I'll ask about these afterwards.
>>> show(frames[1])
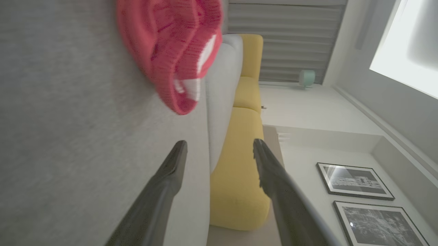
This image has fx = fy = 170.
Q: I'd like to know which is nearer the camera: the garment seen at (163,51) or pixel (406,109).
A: garment seen at (163,51)
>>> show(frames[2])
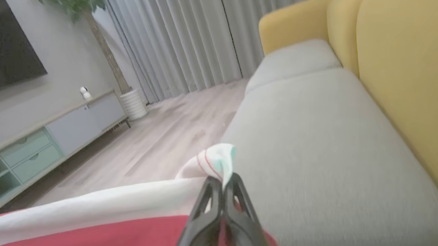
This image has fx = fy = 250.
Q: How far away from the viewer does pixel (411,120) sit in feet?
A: 2.0
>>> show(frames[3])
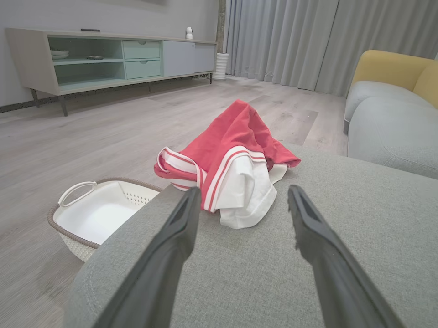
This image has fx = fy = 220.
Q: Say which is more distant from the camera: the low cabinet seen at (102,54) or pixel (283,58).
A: pixel (283,58)
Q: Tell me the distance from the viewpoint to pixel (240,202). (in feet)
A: 0.8
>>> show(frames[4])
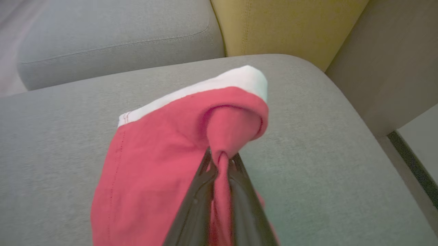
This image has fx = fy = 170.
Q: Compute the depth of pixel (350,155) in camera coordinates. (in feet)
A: 0.7
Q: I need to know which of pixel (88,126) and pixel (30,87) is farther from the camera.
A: pixel (30,87)
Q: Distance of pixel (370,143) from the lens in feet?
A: 0.7
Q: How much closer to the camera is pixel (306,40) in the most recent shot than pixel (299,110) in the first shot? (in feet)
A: 6.9
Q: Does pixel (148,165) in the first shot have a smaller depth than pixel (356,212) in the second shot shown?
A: Yes.
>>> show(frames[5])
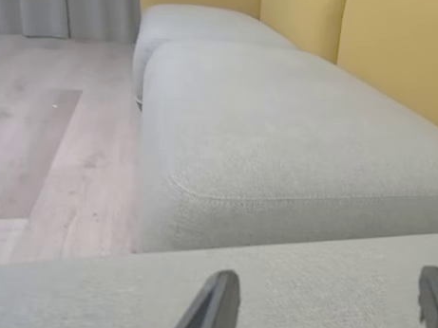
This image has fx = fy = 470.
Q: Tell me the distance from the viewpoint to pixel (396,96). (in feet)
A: 3.9
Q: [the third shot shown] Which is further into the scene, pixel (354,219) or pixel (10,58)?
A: pixel (10,58)
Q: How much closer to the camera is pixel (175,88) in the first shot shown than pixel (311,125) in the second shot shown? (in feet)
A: 2.0
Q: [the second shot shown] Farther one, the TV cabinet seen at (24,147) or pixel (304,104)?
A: TV cabinet seen at (24,147)
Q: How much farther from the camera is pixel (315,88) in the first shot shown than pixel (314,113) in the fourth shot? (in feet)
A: 10.5
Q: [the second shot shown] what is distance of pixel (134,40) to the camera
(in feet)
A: 12.8
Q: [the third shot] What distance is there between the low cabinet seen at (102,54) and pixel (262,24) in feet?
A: 8.8
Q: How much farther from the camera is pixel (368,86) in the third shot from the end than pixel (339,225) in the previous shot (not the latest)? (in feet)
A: 5.9
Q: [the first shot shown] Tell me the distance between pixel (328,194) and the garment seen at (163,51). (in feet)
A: 6.4
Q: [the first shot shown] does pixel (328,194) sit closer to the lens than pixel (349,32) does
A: Yes.
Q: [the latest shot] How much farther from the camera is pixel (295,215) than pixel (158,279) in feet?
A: 0.8
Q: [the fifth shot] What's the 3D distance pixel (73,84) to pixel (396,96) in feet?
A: 5.5
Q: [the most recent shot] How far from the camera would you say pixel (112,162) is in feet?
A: 5.1
